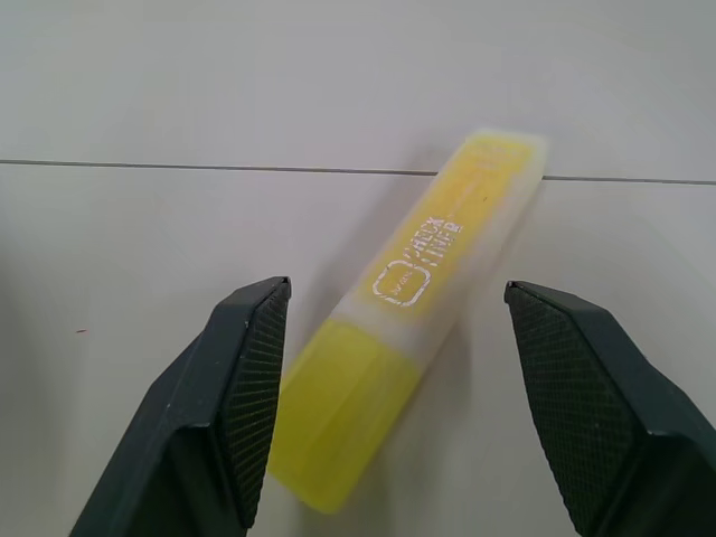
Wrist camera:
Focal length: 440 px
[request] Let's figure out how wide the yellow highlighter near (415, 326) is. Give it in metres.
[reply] Approx. 0.027 metres.
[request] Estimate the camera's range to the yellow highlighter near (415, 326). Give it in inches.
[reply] Approx. 4.2 inches.
